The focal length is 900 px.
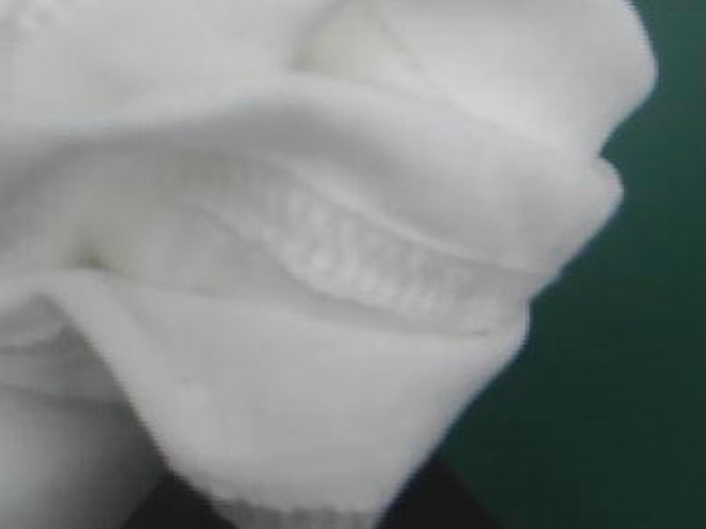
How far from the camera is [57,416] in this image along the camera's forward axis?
0.113 metres

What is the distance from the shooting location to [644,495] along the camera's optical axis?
0.551 ft

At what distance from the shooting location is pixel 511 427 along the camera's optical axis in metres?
0.160

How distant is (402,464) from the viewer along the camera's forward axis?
0.311 ft

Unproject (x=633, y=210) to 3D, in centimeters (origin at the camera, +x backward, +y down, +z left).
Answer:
(-15.3, -0.9, -4.6)

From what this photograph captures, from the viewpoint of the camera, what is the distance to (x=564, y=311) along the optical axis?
156 mm

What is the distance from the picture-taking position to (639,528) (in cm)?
17.0

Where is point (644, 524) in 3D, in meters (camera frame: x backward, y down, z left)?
(-0.170, 0.046, -0.052)

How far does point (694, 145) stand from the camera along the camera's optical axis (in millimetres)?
152

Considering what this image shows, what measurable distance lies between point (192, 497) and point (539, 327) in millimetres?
83

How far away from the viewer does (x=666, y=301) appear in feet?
0.521

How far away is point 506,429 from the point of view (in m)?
0.160

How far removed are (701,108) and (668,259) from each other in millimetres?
26

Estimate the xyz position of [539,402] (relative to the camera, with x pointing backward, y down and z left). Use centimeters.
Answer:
(-16.0, 2.3, -3.2)

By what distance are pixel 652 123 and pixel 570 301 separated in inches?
1.27
